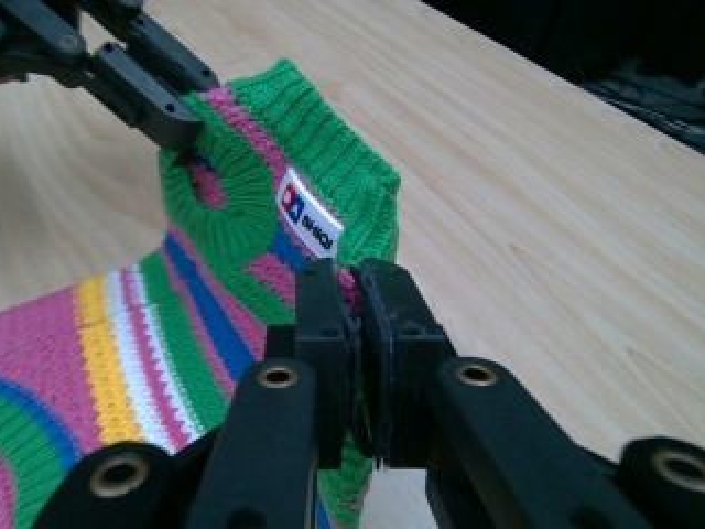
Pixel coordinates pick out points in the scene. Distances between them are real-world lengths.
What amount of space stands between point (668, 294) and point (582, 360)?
0.233 ft

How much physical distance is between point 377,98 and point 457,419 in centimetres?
33.6

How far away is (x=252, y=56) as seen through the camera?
39.9cm

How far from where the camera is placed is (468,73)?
0.397 m

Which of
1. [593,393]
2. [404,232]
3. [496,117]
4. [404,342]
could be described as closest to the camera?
[404,342]

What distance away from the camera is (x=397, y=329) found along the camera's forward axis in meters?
0.078

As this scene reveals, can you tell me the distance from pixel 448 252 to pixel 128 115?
173 millimetres

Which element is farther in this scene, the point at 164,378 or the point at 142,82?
the point at 164,378

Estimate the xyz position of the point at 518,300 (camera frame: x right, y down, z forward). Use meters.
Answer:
(0.083, 0.018, 0.250)

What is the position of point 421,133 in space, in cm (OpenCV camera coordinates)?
(4.7, -9.1, 33.9)

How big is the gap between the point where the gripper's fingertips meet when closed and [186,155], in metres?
0.110

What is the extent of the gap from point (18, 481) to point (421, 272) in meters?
0.197

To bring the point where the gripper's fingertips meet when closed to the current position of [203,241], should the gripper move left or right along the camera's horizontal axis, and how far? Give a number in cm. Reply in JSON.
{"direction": "left", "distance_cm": 6.3}

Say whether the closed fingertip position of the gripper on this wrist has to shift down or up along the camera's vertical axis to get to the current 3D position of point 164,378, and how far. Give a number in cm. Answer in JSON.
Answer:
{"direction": "down", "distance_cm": 4.1}

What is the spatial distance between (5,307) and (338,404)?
0.698ft

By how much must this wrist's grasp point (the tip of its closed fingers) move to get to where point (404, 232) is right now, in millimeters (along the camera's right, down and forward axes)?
(30, -25, 163)

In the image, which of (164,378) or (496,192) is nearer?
(164,378)

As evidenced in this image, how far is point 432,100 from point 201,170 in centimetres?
23.4

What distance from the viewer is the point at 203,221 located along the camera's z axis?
19.8 cm

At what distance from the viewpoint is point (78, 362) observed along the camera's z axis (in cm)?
19.3

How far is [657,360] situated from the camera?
0.771ft

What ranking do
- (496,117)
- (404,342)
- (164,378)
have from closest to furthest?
1. (404,342)
2. (164,378)
3. (496,117)

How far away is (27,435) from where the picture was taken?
0.170m

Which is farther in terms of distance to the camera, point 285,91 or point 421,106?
point 421,106

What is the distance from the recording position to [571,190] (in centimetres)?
31.0

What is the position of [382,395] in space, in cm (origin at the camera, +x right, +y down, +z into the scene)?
(0.5, 2.1, 7.9)

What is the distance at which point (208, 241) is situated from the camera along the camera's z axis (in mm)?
200
